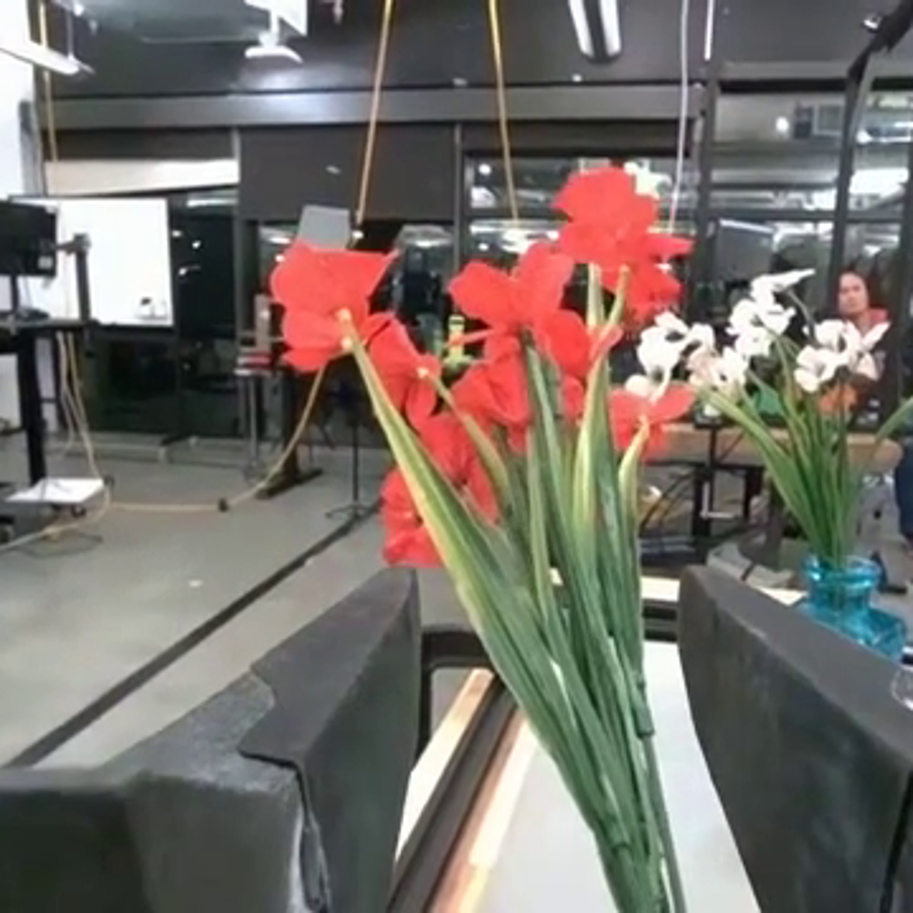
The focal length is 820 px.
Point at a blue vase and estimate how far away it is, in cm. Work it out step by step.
Pixel: (840, 584)
Edge pixels: (804, 571), (901, 620)
Size in pixels = √((901 − 804)² + (620 − 571)²) = 109 px
Real size ≈ 6.6 cm
Depth = focal length × real size ÷ size in pixels = 820 × 6.6 ÷ 109 = 49.7 cm
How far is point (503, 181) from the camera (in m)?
4.69
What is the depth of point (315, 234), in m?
4.83
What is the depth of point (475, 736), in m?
0.52
